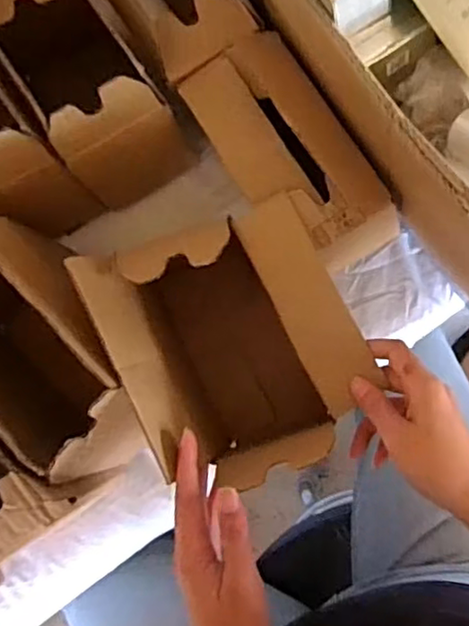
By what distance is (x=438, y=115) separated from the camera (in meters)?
0.474

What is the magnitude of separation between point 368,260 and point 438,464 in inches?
9.31

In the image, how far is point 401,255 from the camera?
57.2 centimetres

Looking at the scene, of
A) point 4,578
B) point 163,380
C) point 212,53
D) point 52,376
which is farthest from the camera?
point 52,376

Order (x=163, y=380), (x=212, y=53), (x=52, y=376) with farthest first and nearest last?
(x=52, y=376) → (x=212, y=53) → (x=163, y=380)

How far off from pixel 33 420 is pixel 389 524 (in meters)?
0.356

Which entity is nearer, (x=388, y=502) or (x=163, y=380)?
(x=163, y=380)

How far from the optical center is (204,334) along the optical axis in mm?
599

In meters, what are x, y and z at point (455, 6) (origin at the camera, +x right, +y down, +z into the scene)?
(0.149, -0.207, 0.390)

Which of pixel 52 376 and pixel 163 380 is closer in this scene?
pixel 163 380

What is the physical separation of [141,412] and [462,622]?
28.0 cm

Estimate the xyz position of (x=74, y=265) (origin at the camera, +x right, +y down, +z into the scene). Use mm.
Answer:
(-103, -34, 457)

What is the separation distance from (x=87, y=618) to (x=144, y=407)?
0.350m

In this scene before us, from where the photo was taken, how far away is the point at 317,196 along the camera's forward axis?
473mm

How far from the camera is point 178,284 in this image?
0.596 metres

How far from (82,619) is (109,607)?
0.028 metres

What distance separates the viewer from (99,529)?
591 millimetres

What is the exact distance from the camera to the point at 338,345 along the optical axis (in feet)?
1.502

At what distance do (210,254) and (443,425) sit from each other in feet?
0.657

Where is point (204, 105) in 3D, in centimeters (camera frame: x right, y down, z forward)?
(-2.0, -16.7, 50.7)

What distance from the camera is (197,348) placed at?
0.596 m

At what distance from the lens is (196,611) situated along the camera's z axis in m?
0.417

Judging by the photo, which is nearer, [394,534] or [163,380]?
[163,380]
